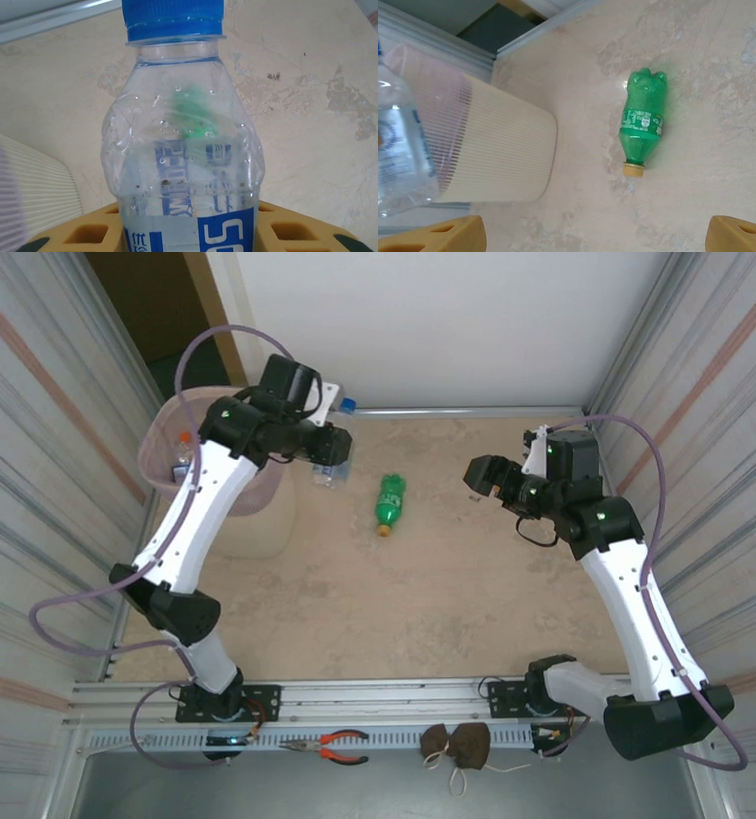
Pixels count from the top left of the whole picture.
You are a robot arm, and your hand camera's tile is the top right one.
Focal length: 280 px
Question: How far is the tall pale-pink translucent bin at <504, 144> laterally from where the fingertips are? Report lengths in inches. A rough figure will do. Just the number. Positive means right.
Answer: -7

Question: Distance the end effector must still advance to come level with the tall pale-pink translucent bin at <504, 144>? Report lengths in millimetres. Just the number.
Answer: 363

